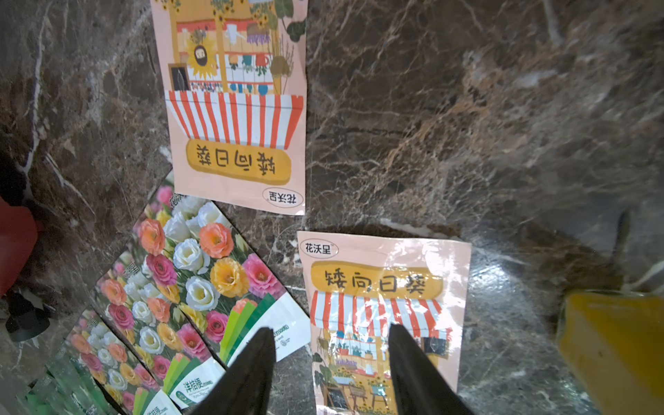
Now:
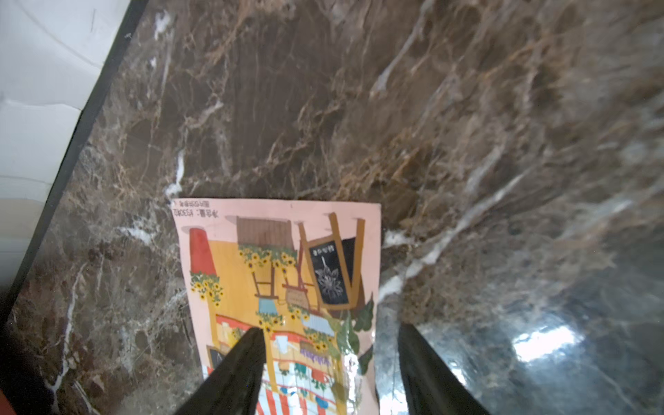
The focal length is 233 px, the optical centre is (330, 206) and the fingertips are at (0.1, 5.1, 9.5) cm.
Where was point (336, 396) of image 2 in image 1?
[274, 72]
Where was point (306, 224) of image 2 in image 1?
out of view
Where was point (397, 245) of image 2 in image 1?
out of view
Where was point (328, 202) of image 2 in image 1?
out of view
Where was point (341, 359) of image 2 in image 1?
[278, 28]
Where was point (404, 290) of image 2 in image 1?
out of view
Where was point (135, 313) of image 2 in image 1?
[102, 52]
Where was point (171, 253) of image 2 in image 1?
out of view
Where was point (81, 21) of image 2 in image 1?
out of view
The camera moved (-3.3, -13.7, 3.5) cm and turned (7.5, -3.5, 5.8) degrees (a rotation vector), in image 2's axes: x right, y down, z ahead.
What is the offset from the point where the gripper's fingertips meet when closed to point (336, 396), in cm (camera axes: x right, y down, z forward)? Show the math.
Match in image 1: (274, 72)
Lens distortion: small, but non-square pixels can throw off triangulation
Depth by eye ~ 11.7 cm
Right of the camera ~ 0.3 cm
Down from the camera ~ 8.9 cm
From the fingertips = (right, down, depth) - fingertips = (0.3, 8.9, 11.7) - (0.1, 5.1, 9.5) = (0.2, 3.8, 2.2) cm
Would the fingertips close on that exact spot? no
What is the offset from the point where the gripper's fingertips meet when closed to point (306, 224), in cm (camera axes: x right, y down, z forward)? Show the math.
Match in image 1: out of view, so can't triangulate
Depth by eye ~ 10.6 cm
Right of the camera = (x - centre x) * depth / focal length = (306 - 330) * 10.6 / 233 = -1.1 cm
Down from the camera = (y - centre y) * depth / focal length = (224 - 206) * 10.6 / 233 = 0.8 cm
From the fingertips = (right, down, depth) - fingertips = (-1.1, 0.8, 10.6) - (0.1, 5.1, 9.5) = (-1.2, -4.3, 1.1) cm
Would the fingertips close on that exact spot? no
